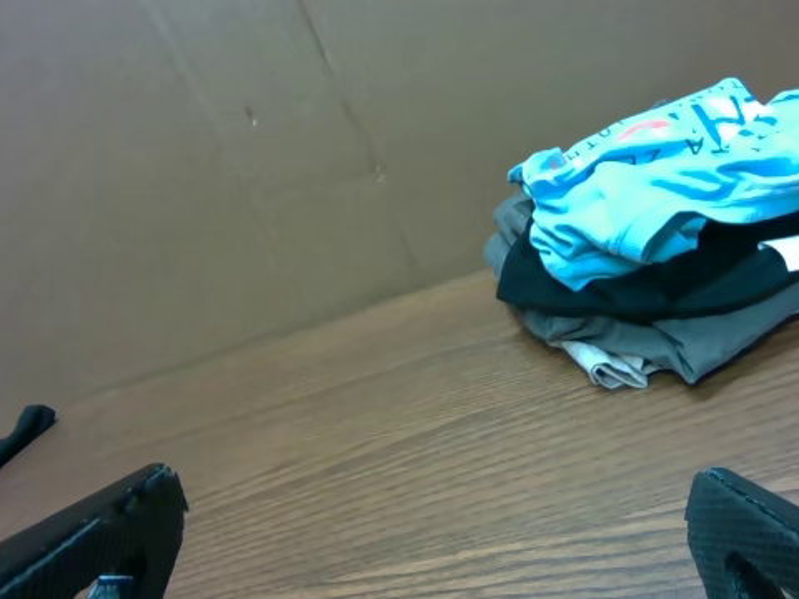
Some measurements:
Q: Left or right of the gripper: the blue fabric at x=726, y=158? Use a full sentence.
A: From the hand's current position, the blue fabric at x=726, y=158 is to the right.
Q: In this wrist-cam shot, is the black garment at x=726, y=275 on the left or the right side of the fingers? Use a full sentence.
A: The black garment at x=726, y=275 is positioned to the gripper's right.
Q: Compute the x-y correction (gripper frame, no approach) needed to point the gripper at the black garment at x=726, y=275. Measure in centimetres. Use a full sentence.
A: In the gripper's frame, pointing the fingers straight at the black garment at x=726, y=275 calls for a shift of 18.7 centimetres right and 6.0 centimetres down.
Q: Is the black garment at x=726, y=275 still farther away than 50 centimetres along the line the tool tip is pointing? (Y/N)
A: N.
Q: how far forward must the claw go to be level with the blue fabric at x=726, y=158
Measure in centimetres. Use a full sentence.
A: Along the gripper's pointing direction, the blue fabric at x=726, y=158 lies ahead of the fingertips by 28.5 centimetres.
